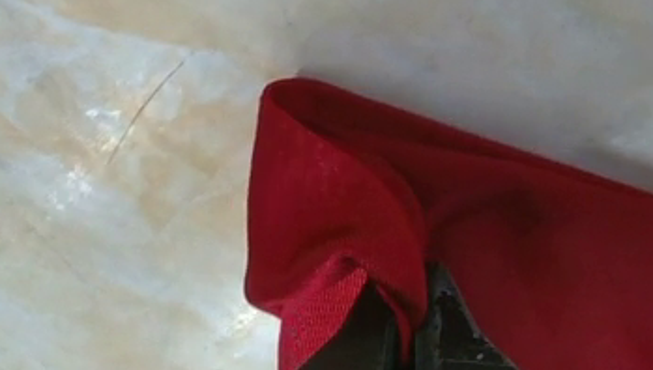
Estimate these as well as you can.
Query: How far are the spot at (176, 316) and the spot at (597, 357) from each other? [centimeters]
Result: 10.2 centimeters
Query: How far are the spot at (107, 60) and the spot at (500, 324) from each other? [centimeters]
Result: 9.2 centimeters
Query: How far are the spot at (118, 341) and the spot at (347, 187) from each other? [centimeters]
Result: 10.4 centimeters
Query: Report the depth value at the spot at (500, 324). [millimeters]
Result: 161 millimeters
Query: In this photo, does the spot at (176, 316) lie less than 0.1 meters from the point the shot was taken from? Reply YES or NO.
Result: NO
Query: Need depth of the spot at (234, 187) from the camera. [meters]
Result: 0.170 meters
